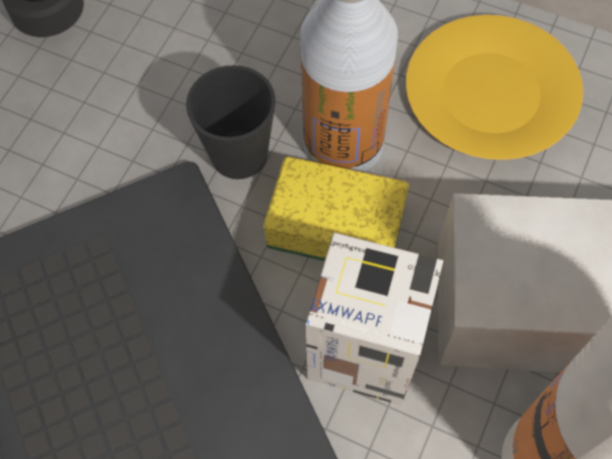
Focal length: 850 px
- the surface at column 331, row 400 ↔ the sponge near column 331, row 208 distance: 14.7 cm.
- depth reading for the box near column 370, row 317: 53.4 cm.
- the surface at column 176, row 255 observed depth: 67.9 cm.
